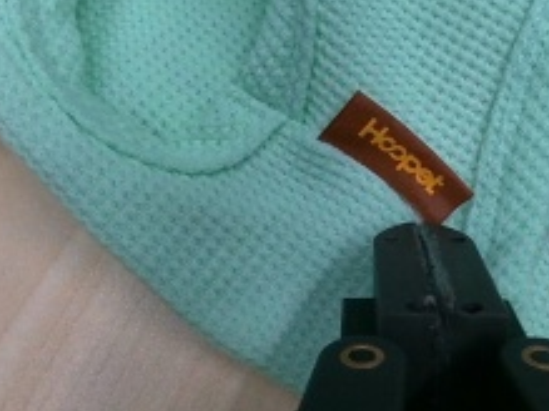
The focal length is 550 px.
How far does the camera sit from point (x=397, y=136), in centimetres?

I'd estimate 11.3 centimetres.

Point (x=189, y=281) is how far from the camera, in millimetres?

About 102 millimetres from the camera.

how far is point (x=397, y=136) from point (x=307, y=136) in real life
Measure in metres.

0.019 metres

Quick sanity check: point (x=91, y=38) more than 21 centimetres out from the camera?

no

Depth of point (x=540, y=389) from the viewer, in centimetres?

About 5.7 centimetres from the camera.

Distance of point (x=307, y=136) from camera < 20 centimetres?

yes

